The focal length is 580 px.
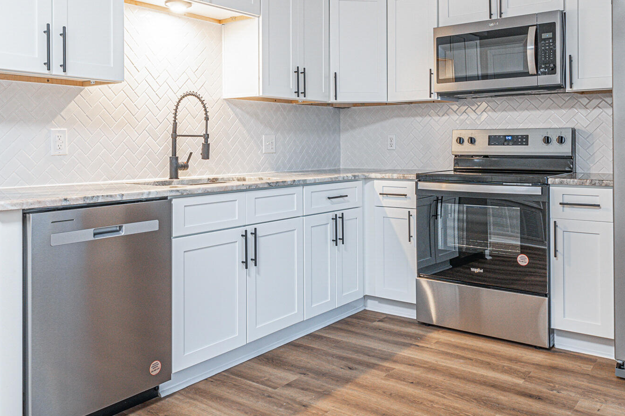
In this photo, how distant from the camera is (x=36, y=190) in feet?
8.15

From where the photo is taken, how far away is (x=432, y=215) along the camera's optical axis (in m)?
3.60

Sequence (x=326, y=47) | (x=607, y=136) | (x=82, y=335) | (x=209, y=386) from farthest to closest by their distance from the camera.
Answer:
(x=326, y=47) → (x=607, y=136) → (x=209, y=386) → (x=82, y=335)

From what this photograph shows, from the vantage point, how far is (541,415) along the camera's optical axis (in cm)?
253

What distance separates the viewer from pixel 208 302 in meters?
2.83

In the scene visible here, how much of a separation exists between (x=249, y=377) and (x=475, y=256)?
1470 millimetres

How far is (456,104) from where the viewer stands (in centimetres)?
401

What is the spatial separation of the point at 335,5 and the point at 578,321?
257cm

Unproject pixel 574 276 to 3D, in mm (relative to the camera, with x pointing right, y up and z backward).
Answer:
(1400, -347, -3157)

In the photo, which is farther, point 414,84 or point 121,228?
point 414,84

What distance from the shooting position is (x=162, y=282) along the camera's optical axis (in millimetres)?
2553

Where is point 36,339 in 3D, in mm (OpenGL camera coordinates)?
(-980, -453, -2137)

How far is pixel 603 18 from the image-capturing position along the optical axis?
3159 mm

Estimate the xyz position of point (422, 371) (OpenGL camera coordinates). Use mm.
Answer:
(548, -796, -3012)

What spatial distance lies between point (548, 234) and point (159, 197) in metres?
2.07

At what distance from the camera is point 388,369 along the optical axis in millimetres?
3040

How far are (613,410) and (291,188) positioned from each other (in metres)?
1.83

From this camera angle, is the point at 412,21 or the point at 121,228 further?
the point at 412,21

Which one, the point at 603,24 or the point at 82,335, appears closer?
the point at 82,335

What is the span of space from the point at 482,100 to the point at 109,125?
2401mm

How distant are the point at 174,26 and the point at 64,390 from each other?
204 centimetres

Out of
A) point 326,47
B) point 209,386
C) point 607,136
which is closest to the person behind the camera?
point 209,386

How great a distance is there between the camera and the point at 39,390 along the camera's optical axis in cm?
218
